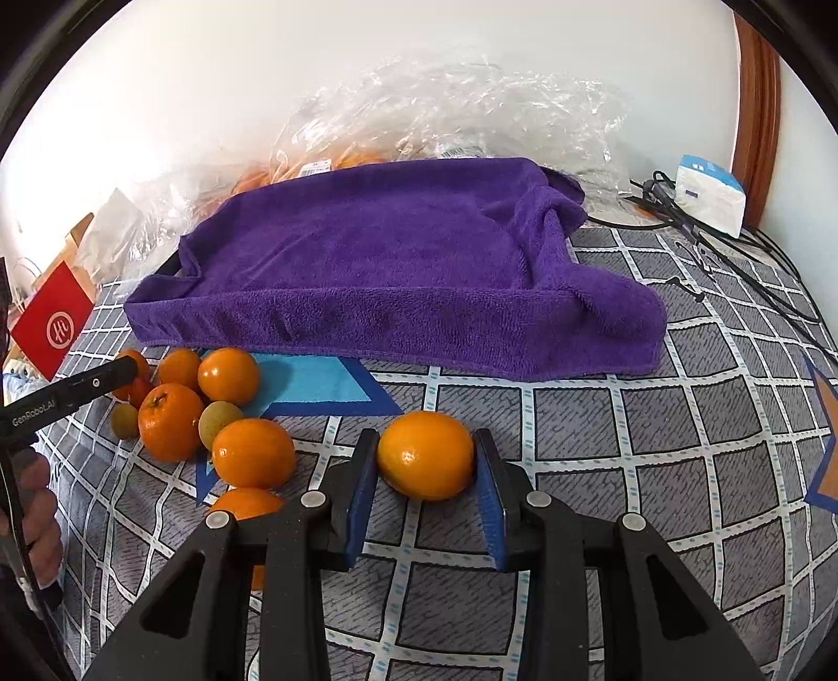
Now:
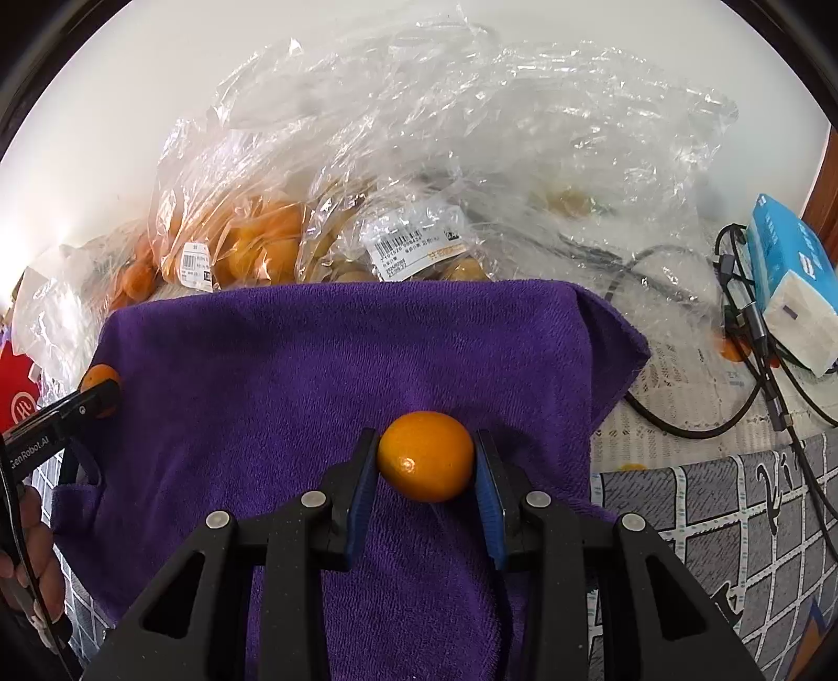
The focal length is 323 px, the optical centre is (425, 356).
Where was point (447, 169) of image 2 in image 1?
[476, 130]
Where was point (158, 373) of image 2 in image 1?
[280, 219]
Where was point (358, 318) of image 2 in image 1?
[435, 173]
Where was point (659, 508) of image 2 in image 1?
[604, 239]
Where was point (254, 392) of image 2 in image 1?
[367, 209]
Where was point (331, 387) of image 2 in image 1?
[418, 202]
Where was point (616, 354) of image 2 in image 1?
[563, 188]
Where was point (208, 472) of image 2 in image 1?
[330, 237]
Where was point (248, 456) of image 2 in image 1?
[363, 226]
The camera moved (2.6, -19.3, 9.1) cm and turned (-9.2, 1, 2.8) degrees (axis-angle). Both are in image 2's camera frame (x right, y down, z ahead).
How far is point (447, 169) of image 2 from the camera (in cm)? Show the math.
Same point in image 1: (476, 130)
Lens distortion: too large to triangulate
Depth ~ 15.5 cm
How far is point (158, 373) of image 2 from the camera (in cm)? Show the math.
Same point in image 1: (280, 219)
Lens distortion: too large to triangulate
Depth ~ 17.3 cm
